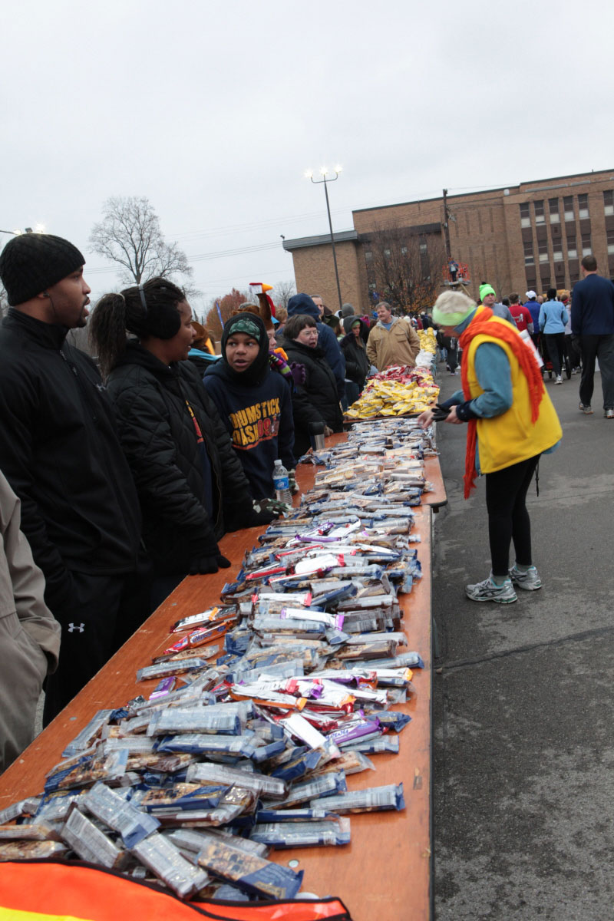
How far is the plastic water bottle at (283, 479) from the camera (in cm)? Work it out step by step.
Endpoints: (278, 459), (286, 505)
Real span ~ 29.9 cm
Span in pixels = sqrt((286 - 278)**2 + (505 - 459)**2) = 47 px
Focal length ~ 690 px
Depth = focal length * real span / span in pixels = 690 * 29.9 / 47 = 439.0 cm
